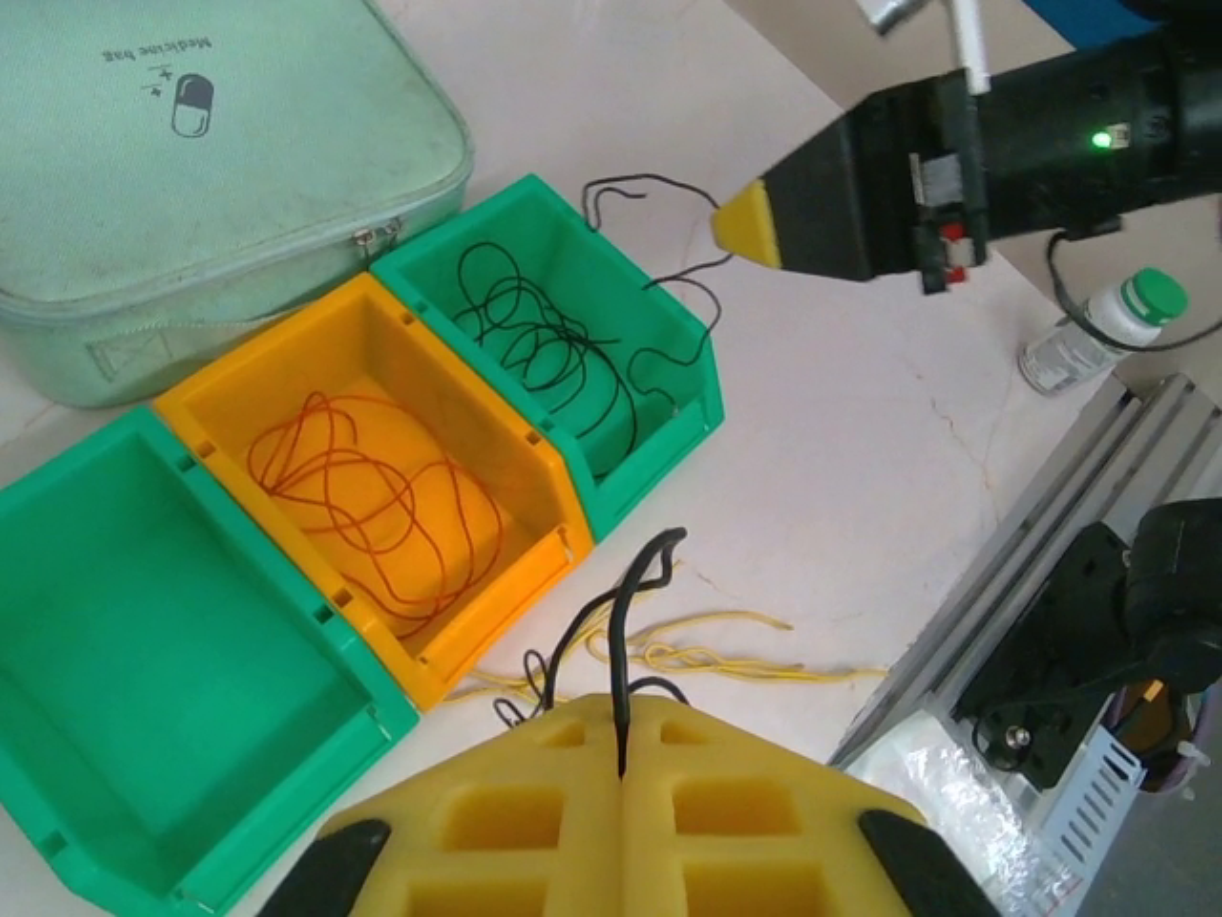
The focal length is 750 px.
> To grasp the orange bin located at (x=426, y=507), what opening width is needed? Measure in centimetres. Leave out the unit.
11.9
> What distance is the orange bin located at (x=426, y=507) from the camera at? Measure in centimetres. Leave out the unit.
41.2
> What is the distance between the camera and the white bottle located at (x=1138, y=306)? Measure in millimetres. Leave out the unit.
507
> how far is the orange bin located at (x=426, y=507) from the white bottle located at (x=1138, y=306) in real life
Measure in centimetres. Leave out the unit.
48.8
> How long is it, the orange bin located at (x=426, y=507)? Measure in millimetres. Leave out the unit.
178
